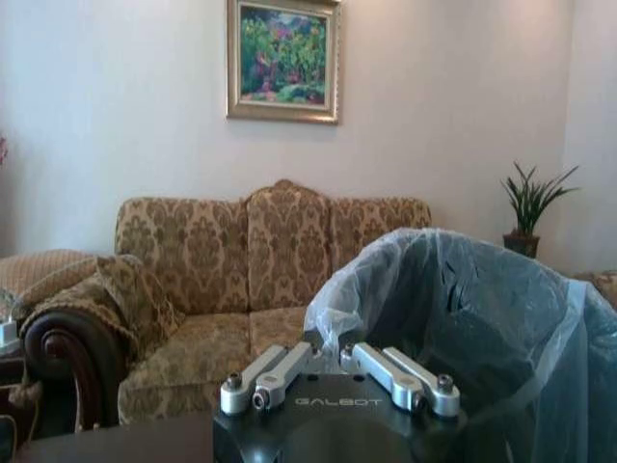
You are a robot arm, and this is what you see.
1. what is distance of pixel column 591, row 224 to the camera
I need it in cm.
271.8 centimetres.
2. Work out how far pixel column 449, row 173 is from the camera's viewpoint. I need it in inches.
101.9 inches.
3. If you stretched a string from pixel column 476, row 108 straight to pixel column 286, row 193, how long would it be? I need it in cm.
176.3 centimetres.
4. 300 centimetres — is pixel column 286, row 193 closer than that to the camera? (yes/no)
Yes.
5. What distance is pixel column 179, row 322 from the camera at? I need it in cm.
164.9 centimetres.
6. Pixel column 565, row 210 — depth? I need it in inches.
114.8 inches.
